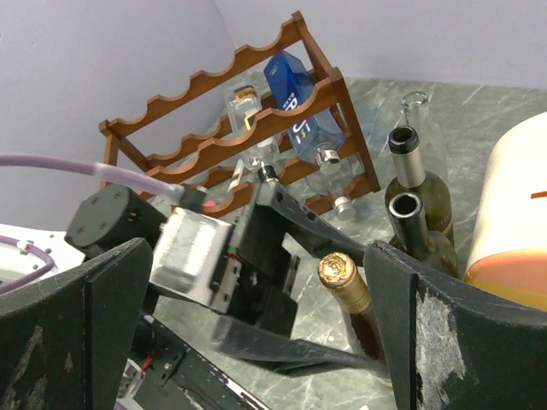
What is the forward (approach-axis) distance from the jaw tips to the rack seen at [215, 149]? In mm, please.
Approximately 332 millimeters.
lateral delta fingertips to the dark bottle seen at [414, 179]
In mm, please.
Right 159 millimeters.
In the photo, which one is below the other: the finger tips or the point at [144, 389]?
The point at [144, 389].
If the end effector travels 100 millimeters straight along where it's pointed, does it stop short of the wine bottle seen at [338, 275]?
No.
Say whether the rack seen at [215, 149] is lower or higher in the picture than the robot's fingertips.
Higher.
